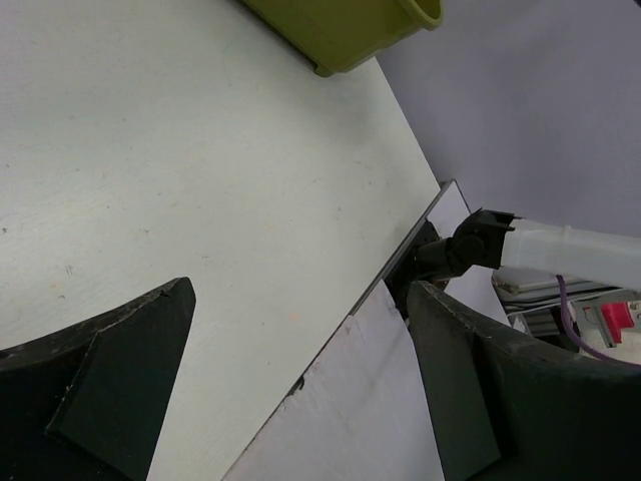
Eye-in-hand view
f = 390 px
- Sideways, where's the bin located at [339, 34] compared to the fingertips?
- Looks like 0.035 m to the right.
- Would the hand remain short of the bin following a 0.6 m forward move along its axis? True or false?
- False
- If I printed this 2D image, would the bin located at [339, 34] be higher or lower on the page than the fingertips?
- In the 2D image, the bin located at [339, 34] appears higher than the fingertips.
